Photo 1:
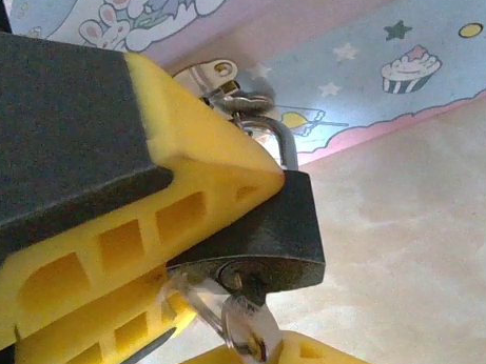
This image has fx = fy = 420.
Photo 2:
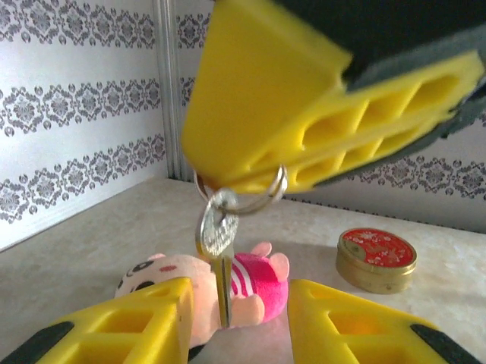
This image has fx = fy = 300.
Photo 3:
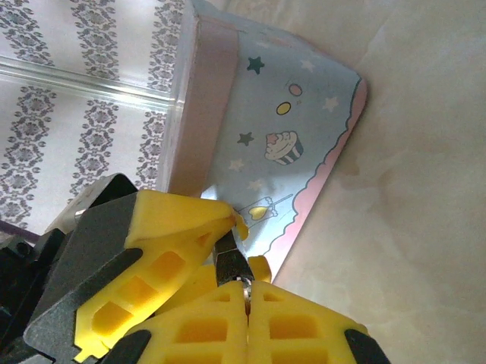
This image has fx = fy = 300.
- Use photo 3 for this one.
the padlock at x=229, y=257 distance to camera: 4.2 in.
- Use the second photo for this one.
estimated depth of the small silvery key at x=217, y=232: 2.8 in.
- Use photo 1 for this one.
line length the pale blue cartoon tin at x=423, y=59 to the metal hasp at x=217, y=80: 2.2 in.
